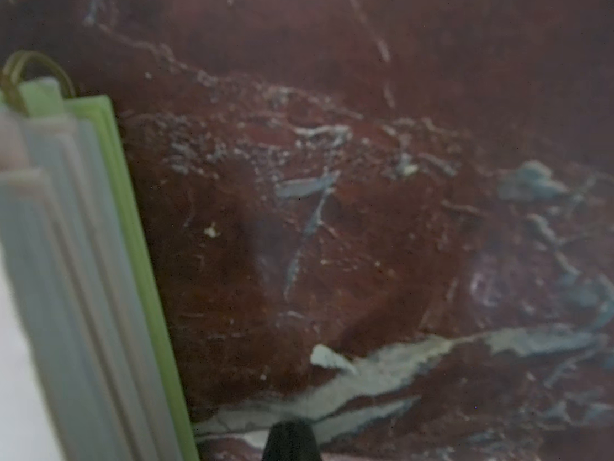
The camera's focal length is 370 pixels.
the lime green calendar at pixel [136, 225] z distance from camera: 81 mm
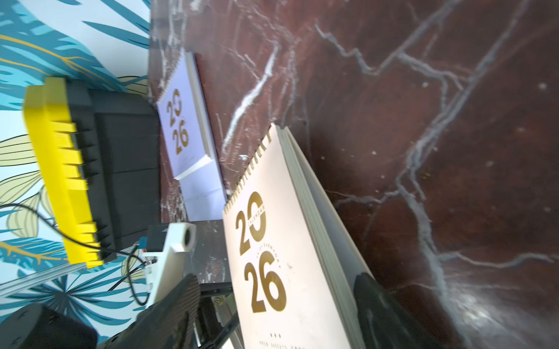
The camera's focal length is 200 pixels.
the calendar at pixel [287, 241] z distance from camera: 121 mm
